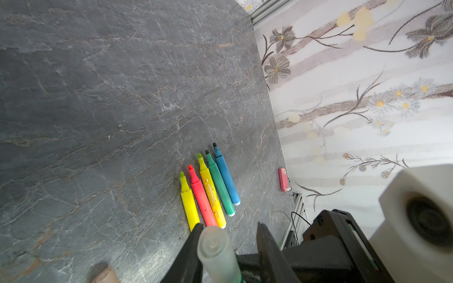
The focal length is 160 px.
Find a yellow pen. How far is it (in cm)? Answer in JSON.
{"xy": [210, 189], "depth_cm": 24.9}
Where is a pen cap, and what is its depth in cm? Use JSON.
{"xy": [214, 249], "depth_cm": 7.1}
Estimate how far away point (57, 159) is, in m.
0.132
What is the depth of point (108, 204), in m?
0.154
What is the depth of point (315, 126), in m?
0.625
